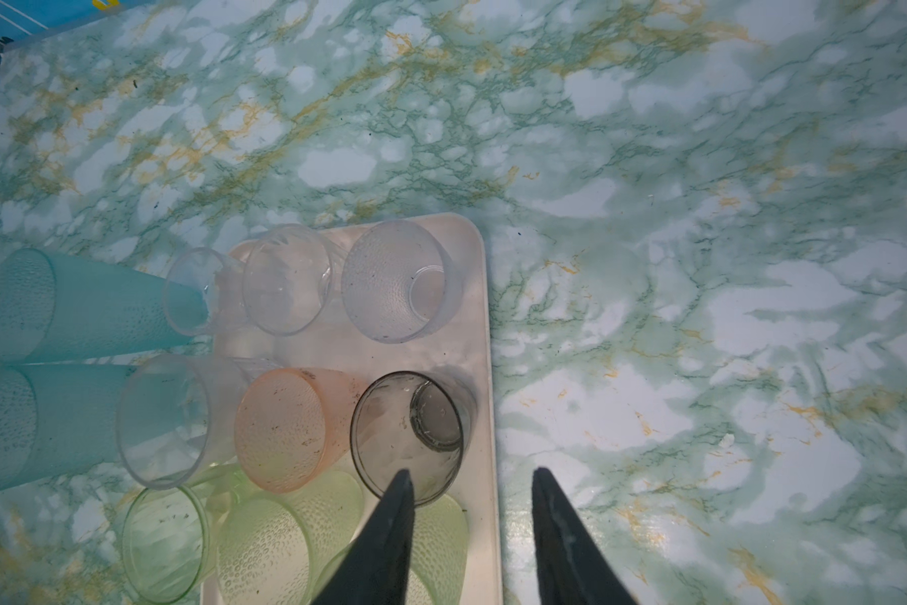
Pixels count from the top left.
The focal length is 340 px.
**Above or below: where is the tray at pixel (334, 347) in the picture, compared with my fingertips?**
Above.

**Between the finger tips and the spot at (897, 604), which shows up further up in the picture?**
The finger tips.

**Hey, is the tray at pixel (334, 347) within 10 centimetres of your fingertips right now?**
Nope.

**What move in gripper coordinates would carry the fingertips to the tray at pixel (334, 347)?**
Left 12.0 centimetres; down 9.2 centimetres; forward 19.3 centimetres.

